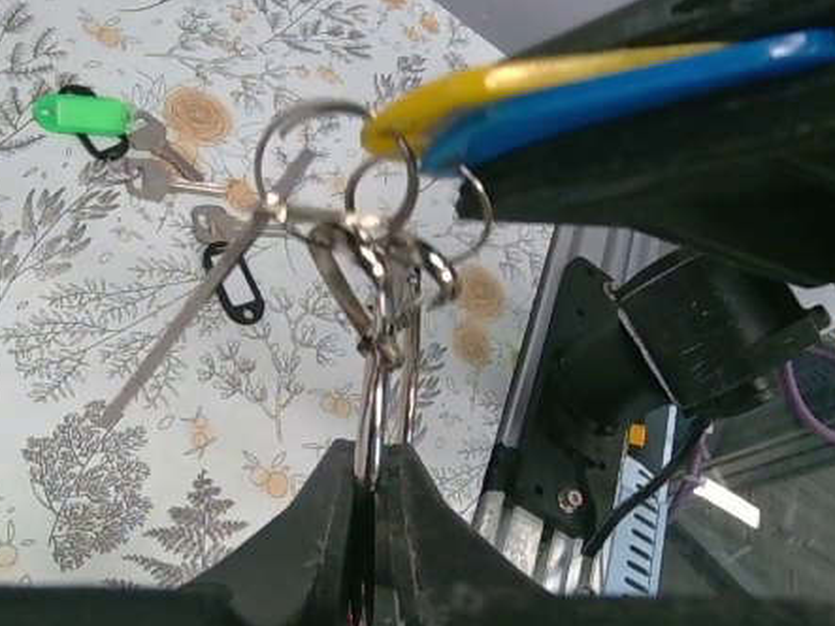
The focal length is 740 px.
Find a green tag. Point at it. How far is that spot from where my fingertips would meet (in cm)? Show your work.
Where the fingertips would meet: pixel (363, 460), depth ≈ 14.9 cm
Green tag: pixel (65, 114), depth ≈ 37.8 cm
Ahead = object depth - fingertip depth = 37.8 - 14.9 = 22.9 cm
Right of the fingertips ≈ -16.1 cm
Down from the fingertips ≈ -15.0 cm
Total distance = √(ahead² + right² + down²) = √(22.9² + (-16.1)² + (-15.0)²) = 31.8 cm
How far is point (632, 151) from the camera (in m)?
0.08
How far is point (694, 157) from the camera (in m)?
0.08
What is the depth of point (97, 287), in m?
0.35
